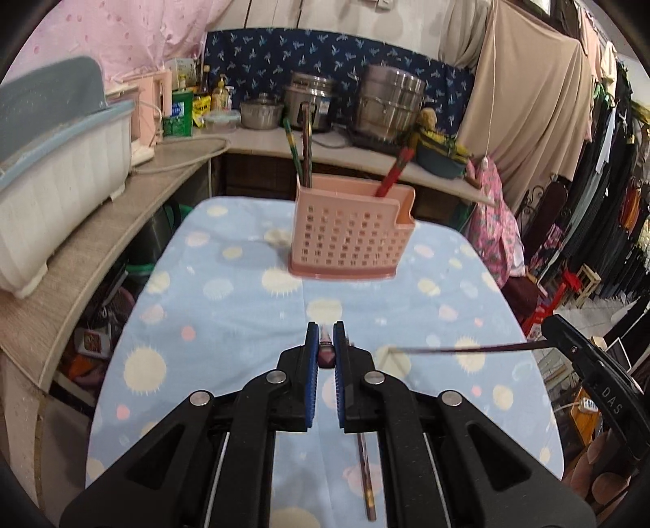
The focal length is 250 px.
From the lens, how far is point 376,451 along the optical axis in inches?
8.34

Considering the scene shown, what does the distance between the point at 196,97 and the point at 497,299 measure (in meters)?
1.280

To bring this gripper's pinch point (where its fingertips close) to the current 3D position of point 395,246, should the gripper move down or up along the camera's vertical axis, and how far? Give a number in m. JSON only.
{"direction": "up", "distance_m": 0.062}

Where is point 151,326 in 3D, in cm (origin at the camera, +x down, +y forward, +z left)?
(8.4, 26.8, 23.3)

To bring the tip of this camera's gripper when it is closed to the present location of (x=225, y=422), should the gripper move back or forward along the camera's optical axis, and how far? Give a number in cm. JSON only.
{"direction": "back", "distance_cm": 7.2}

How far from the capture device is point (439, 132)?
1.058m

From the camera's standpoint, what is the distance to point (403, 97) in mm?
785

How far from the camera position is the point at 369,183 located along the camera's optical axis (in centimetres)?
36.7

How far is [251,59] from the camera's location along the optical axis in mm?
920

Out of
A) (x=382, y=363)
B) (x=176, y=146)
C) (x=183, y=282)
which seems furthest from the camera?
(x=176, y=146)

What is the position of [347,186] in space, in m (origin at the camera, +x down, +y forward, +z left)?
(-0.117, 0.365, -0.033)

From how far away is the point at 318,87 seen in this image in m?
0.850

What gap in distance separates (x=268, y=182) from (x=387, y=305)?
0.726 metres

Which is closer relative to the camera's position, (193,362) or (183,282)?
(193,362)

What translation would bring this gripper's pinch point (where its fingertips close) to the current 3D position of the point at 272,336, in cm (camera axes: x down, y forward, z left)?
(5.8, 17.2, 6.7)

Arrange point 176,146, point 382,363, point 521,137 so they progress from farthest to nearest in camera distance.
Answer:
point 521,137 > point 176,146 > point 382,363

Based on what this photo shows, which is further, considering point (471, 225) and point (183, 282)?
point (471, 225)

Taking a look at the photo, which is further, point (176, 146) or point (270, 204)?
point (176, 146)

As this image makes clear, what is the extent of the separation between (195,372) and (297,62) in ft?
4.371

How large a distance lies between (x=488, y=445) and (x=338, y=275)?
0.361 m

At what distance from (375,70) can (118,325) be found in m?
1.231

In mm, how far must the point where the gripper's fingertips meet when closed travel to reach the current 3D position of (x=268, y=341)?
192

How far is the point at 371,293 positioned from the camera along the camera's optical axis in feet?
1.278

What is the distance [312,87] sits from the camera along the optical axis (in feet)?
2.771

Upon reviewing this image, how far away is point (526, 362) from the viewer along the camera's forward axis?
1.049 ft

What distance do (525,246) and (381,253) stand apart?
1.397m

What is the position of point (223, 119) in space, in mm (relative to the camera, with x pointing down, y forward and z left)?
(-545, 777, 387)
